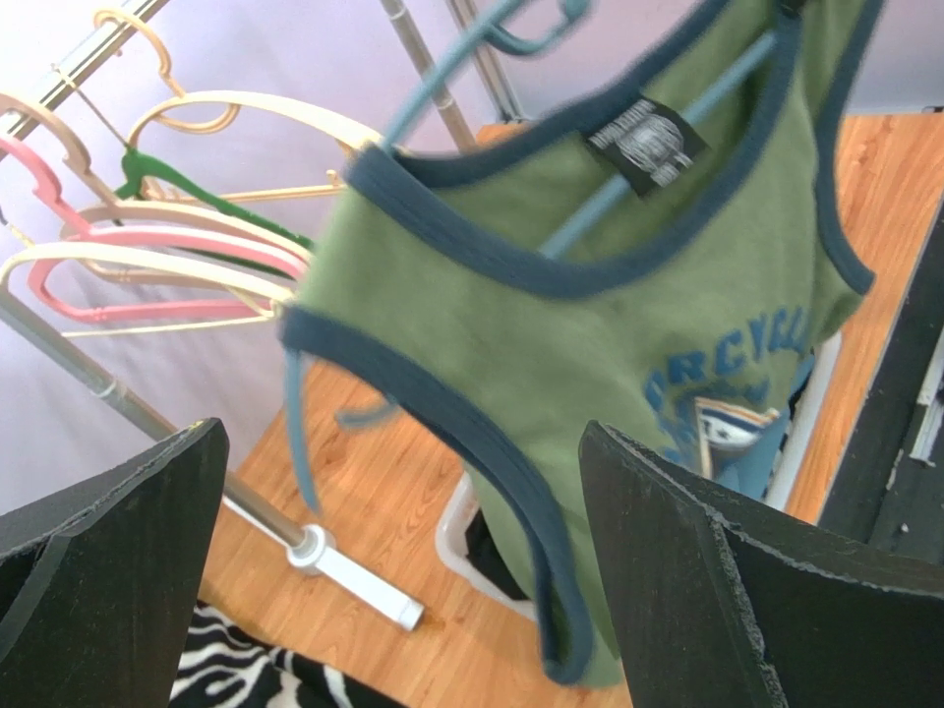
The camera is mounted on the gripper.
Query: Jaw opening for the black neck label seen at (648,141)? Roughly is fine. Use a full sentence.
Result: A grasp on the black neck label seen at (648,141) requires a jaw opening of about 4 cm.
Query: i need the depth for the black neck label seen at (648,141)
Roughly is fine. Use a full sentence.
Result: Looking through the camera, the black neck label seen at (648,141) is about 27 cm away.
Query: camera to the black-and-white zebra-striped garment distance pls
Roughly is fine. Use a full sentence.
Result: The black-and-white zebra-striped garment lies at roughly 63 cm from the camera.
